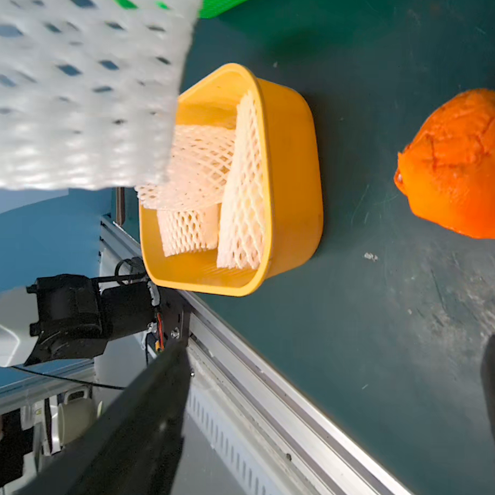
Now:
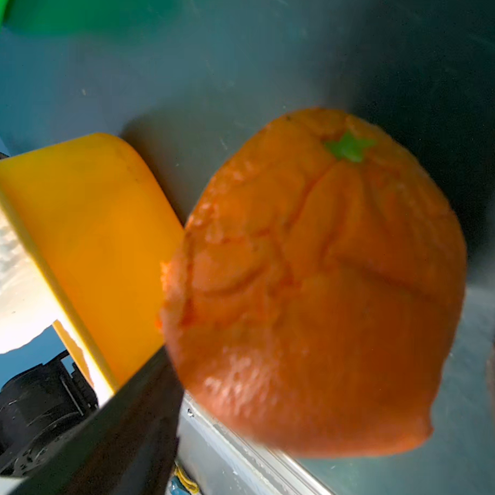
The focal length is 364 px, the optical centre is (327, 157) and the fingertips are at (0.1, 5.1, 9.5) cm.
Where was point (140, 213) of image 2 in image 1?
[305, 139]
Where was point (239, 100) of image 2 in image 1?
[425, 79]
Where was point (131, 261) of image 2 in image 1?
[295, 161]
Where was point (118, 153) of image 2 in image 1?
[302, 101]
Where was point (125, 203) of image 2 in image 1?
[300, 127]
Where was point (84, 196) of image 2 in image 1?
[285, 111]
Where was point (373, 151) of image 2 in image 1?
out of view
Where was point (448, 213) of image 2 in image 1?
out of view
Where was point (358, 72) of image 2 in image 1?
out of view
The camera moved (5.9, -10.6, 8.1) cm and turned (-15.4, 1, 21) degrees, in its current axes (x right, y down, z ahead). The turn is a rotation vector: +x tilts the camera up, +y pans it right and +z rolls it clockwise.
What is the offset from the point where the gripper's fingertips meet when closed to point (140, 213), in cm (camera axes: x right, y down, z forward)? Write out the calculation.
Match in image 1: (305, 139)
Lens distortion: small
With the camera's turn undone = (305, 139) rotated by (15.4, -1, -21) degrees = (274, 50)
Disparity in y = 50 - 213 = -163 px
Pixels from centre = 50 - 157 = -107 px
Depth = (focal length * move down - pixels from centre * move ahead) / disparity = (364 * (-10.6) - (-107) * 8.1) / (-163) = (-3858.4 - (-866.7)) / (-163) = -2991.7 / (-163) = 18.4 cm
Right of the camera ≈ -9.6 cm
Down from the camera ≈ 2.6 cm
Offset = (right, down, depth) - fingertips = (-9.6, 2.6, 18.4) - (0.1, 5.1, 9.5) = (-9.7, -2.5, 8.9) cm
Between the fingers? no
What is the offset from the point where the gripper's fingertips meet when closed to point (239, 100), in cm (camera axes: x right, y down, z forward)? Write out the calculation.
Match in image 1: (425, 79)
Lens distortion: small
With the camera's turn undone = (425, 79) rotated by (15.4, -1, -21) degrees = (372, -64)
Disparity in y = -64 - 100 = -164 px
Pixels from centre = -64 - 157 = -221 px
Depth = (focal length * move down - pixels from centre * move ahead) / disparity = (364 * (-10.6) - (-221) * 8.1) / (-164) = (-3858.4 - (-1790.1)) / (-164) = -2068.3 / (-164) = 12.6 cm
Right of the camera = (x - centre x) * depth / focal length = (239 - 327) * 12.6 / 364 = -3.0 cm
Down from the camera = (y - centre y) * depth / focal length = (100 - 157) * 12.6 / 364 = -2.0 cm
Offset = (right, down, depth) - fingertips = (-3.0, -2.0, 12.6) - (0.1, 5.1, 9.5) = (-3.1, -7.1, 3.1) cm
Between the fingers? no
